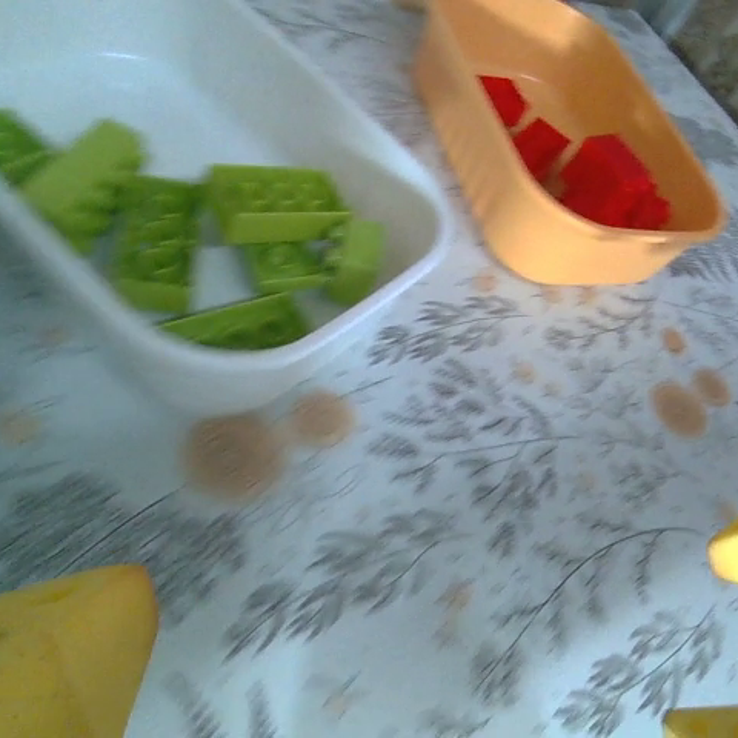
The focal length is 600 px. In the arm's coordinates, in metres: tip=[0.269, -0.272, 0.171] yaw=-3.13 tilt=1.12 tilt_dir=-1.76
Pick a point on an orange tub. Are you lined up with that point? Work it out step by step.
Orange tub: at (558, 254)
Where the gripper would land, going straight down: (284, 707)
Offset right in the picture ≈ 0.115 m
Offset up in the picture ≈ 0.226 m
Picture right, in the arm's axes = (cos(yaw), sin(yaw)) = (cos(-3.13), sin(-3.13)) = (-1.000, -0.012)
Picture up, in the arm's axes = (-sin(yaw), cos(yaw)) = (0.012, -1.000)
Move = offset right * picture right + offset up * picture up = 0.115 * (-1.000, -0.012) + 0.226 * (0.012, -1.000) = (-0.112, -0.227) m
Goal = tip + move = (0.269, -0.272) + (-0.112, -0.227) = (0.157, -0.499) m
Distance to move = sqrt((-0.112)^2 + (-0.227)^2) = 0.253 m
Lined up (within 0.02 m)? 0.253 >= 0.02, so no
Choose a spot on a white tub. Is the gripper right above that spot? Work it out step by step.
White tub: at (395, 254)
Where the gripper would land, going straight down: (284, 707)
Offset right in the picture ≈ 0.021 m
Offset up in the picture ≈ 0.201 m
Picture right, in the arm's axes = (cos(yaw), sin(yaw)) = (cos(-3.13), sin(-3.13)) = (-1.000, -0.012)
Picture up, in the arm's axes = (-sin(yaw), cos(yaw)) = (0.012, -1.000)
Move = offset right * picture right + offset up * picture up = 0.021 * (-1.000, -0.012) + 0.201 * (0.012, -1.000) = (-0.019, -0.201) m
Goal = tip + move = (0.269, -0.272) + (-0.019, -0.201) = (0.250, -0.473) m
Distance to move = sqrt((-0.019)^2 + (-0.201)^2) = 0.202 m
Lined up (within 0.02 m)? 0.202 >= 0.02, so no
